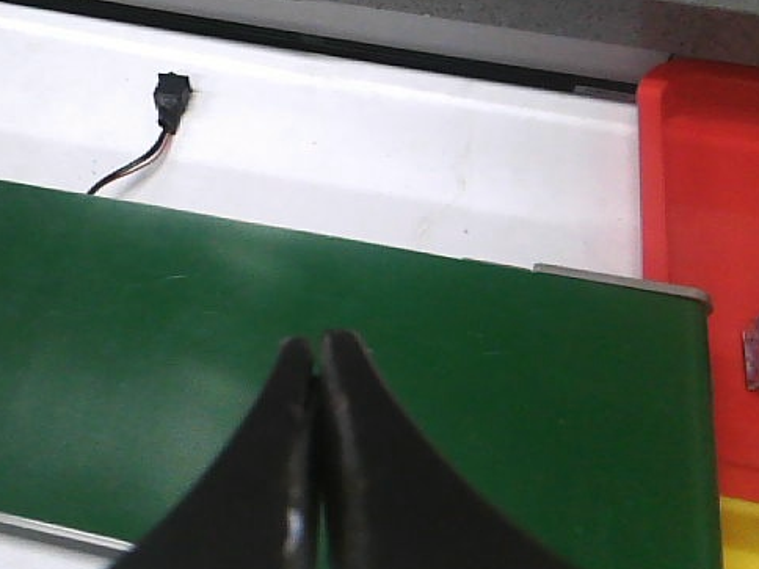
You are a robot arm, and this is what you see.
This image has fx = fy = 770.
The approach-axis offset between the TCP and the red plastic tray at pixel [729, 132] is 0.36 m.
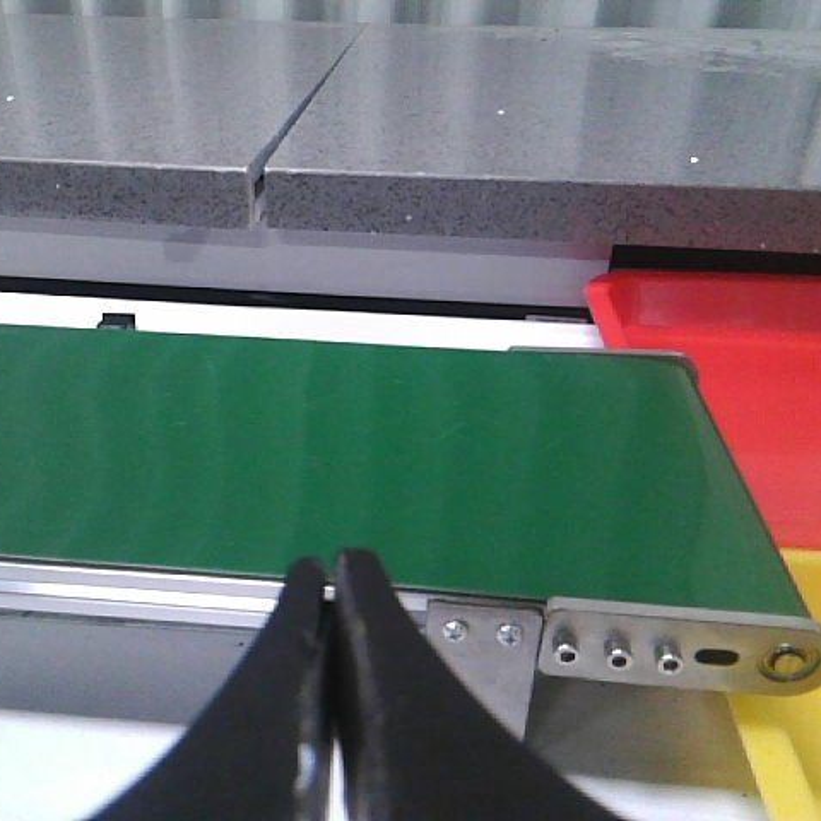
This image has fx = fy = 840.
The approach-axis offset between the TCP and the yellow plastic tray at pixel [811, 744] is 0.13 m.
